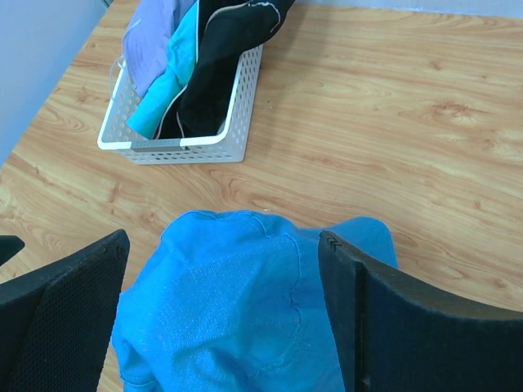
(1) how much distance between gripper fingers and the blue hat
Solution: 2.4 inches
